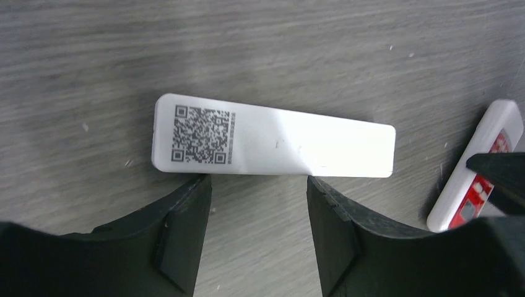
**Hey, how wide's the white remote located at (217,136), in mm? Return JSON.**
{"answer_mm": 35}

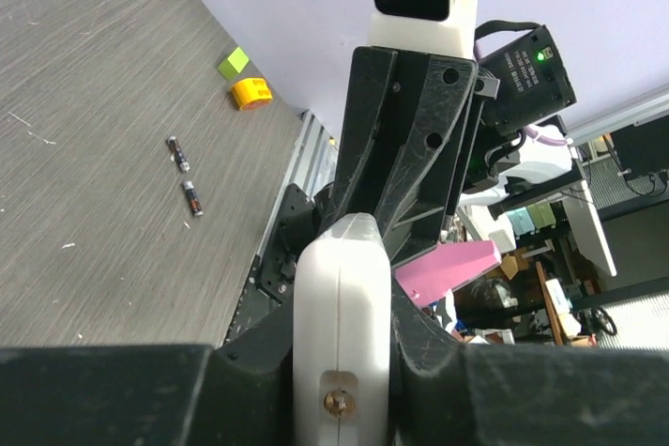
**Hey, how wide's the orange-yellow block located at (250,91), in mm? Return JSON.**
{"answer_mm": 51}

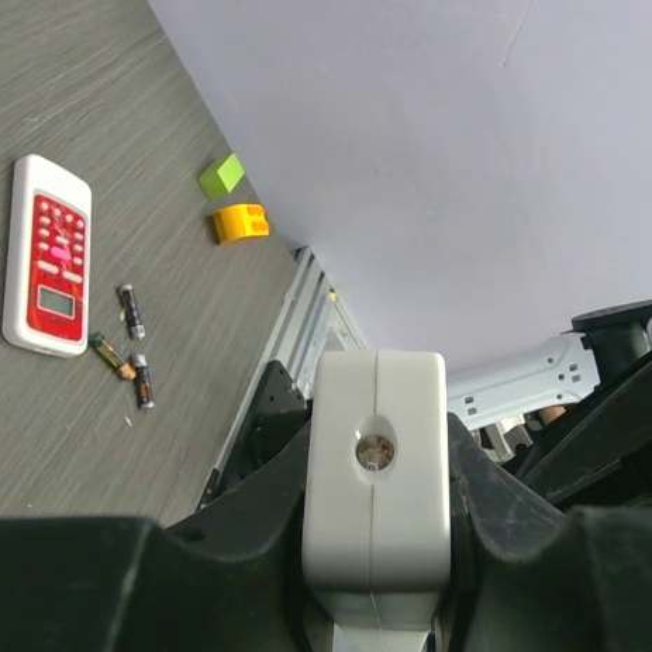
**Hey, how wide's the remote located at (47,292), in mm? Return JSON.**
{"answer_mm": 52}

